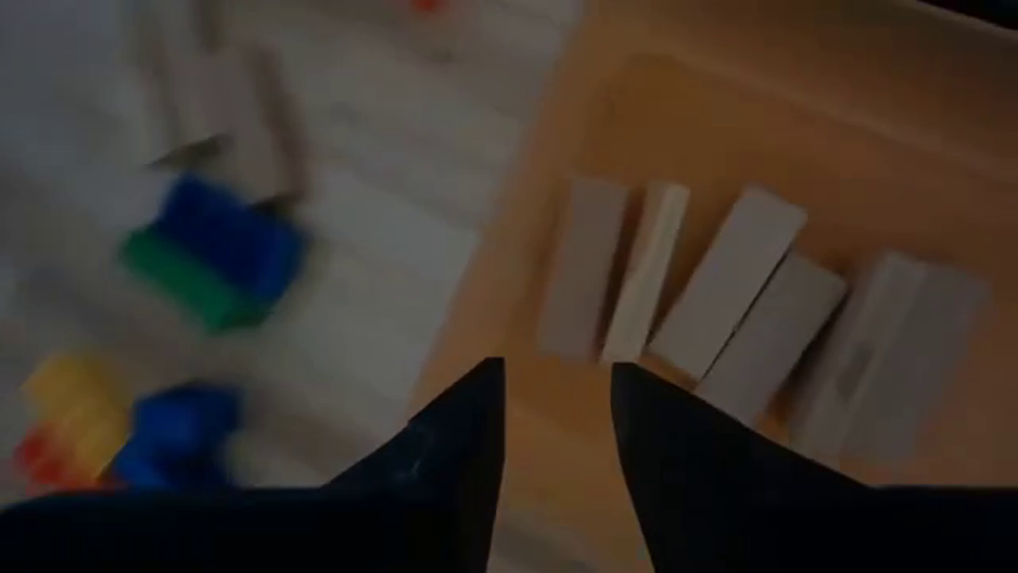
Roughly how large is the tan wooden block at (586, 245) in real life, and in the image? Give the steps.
Real size ~ 7.2 cm
Edge pixels: (562, 356), (600, 182)
Apparent size = sqrt((600 - 562)**2 + (356 - 182)**2) = 178 px
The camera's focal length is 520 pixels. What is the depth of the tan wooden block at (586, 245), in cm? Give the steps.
Depth = focal length * real size / apparent size = 520 * 7.2 / 178 = 21.0 cm
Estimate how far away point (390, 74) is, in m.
0.24
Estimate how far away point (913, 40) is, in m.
0.18
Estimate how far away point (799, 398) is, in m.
0.19
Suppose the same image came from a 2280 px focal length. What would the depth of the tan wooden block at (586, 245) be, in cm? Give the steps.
Depth = focal length * real size / apparent size = 2280 * 7.2 / 178 = 92.2 cm
